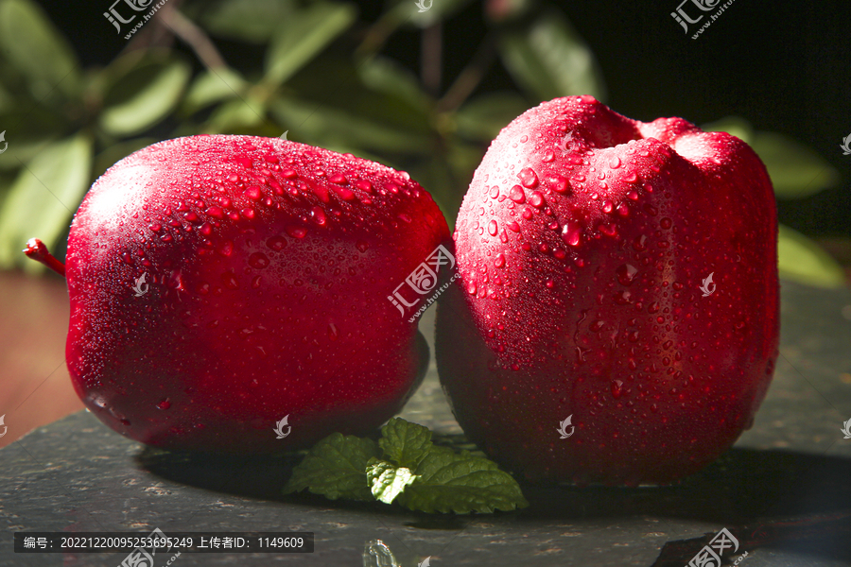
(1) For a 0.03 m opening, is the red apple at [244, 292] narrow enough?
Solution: No
